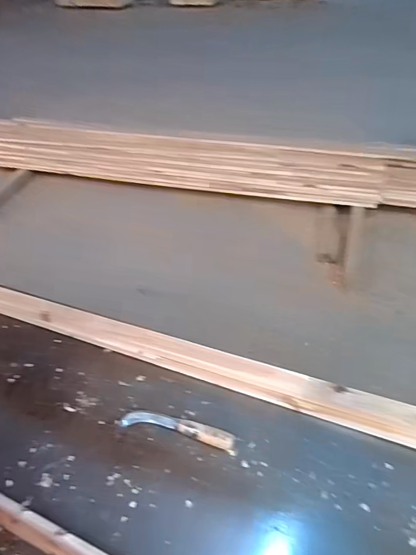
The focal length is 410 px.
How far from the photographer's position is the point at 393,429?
628 millimetres

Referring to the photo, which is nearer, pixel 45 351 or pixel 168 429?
pixel 168 429

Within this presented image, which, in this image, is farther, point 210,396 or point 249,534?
point 210,396

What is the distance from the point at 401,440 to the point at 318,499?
6.27 inches

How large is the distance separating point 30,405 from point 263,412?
39.8 centimetres

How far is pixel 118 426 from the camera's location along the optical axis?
2.127 ft

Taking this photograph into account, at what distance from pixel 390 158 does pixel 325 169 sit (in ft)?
1.212

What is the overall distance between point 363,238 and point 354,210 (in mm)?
243

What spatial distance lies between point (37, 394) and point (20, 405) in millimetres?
32

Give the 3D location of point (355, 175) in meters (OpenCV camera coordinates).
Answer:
(0.891, -0.603, 2.598)

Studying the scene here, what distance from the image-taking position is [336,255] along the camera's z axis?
213.4 centimetres

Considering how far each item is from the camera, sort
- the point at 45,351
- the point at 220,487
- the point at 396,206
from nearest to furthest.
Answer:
the point at 220,487 → the point at 45,351 → the point at 396,206

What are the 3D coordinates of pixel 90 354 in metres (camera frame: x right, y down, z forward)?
(-0.219, 0.145, 0.754)

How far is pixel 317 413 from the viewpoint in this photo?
0.658 metres

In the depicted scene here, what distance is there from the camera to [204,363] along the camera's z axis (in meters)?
0.730

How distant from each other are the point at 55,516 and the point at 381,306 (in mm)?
1871

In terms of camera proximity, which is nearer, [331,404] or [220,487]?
[220,487]

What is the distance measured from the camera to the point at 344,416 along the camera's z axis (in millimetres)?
649

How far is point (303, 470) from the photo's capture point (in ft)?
1.970

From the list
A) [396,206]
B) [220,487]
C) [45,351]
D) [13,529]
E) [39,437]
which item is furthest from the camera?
[396,206]

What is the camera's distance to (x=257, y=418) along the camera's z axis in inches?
25.79

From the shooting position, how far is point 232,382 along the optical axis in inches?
27.56

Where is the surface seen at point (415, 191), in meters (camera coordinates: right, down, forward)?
(1.185, -0.481, 2.466)
